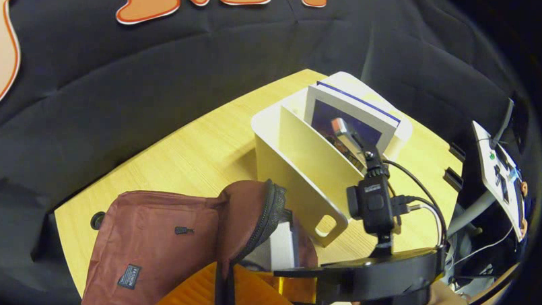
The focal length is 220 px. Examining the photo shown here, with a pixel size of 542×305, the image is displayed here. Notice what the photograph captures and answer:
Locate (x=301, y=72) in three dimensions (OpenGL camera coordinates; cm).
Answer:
(15.7, 40.9, -91.4)

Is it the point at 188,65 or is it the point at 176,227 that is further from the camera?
the point at 188,65

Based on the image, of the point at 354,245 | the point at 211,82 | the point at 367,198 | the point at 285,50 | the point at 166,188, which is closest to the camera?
the point at 367,198

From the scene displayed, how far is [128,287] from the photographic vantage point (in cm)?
21.8

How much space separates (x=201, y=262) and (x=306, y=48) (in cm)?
87.2

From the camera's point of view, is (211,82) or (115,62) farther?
(211,82)

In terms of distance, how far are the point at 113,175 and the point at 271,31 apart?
67.5 centimetres

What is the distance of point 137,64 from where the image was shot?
348 millimetres

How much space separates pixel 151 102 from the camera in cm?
44.9

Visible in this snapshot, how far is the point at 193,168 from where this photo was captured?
53.0cm

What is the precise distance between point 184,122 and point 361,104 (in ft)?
1.619

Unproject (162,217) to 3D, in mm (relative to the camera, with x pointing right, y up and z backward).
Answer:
(-186, -127, -323)

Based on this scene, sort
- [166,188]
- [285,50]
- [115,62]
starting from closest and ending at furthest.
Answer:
[115,62]
[166,188]
[285,50]

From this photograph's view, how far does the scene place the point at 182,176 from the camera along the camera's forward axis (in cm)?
51.0

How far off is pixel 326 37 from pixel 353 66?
43.5 centimetres

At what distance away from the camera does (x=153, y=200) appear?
333 mm

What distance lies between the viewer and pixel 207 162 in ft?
1.789

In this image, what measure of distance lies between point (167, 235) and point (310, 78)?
2.814ft

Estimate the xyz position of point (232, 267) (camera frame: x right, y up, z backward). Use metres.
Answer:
(-0.022, -0.086, -0.122)

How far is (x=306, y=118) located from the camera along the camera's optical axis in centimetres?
42.9

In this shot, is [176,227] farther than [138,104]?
No

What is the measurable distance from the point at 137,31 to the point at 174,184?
0.418 m

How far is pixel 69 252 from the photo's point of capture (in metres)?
0.306
